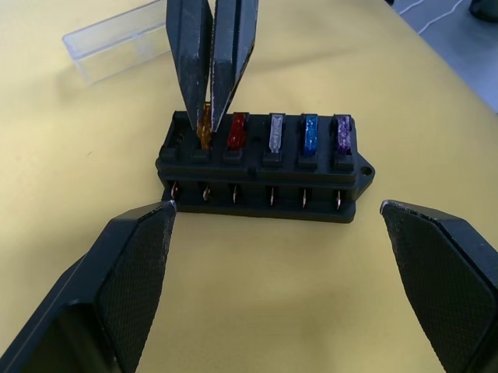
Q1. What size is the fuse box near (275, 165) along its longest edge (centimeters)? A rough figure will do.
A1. I'd put the fuse box near (275, 165) at 11 centimeters.

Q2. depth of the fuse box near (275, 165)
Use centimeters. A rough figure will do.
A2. Maybe 14 centimeters.

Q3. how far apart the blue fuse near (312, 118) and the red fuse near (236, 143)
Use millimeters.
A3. Around 39 millimeters.

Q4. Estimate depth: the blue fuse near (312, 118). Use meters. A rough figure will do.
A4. Depth: 0.15 meters.

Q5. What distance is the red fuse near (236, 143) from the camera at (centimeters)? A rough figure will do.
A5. Looks like 14 centimeters.

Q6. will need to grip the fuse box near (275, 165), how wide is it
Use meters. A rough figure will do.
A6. 0.05 meters

